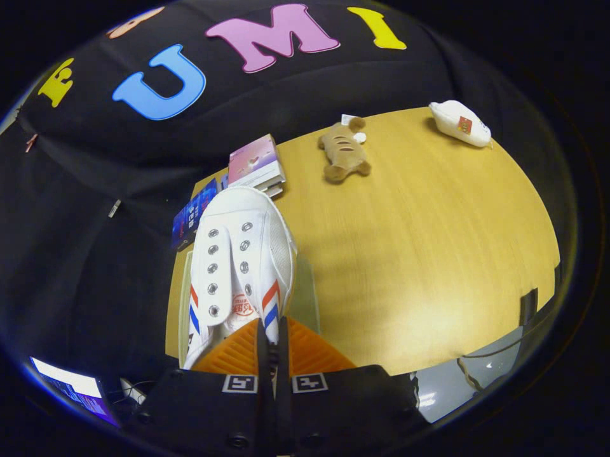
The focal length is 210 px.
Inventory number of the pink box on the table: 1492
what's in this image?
A fisheye view of an orange-fingered gripper at a white shoe on a light wooden table, with small boxes, a brown toy and a white item nearby, and colorful letters on black cloth behind.
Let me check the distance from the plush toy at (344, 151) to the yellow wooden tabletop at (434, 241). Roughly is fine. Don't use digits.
Thirteen inches
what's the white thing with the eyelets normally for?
It's a shoe, worn to cover and protect the foot.
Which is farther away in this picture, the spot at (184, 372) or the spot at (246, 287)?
The spot at (246, 287)
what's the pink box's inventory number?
1492
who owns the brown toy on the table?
Can't tell from the photo.
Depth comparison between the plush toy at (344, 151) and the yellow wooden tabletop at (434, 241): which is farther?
The plush toy
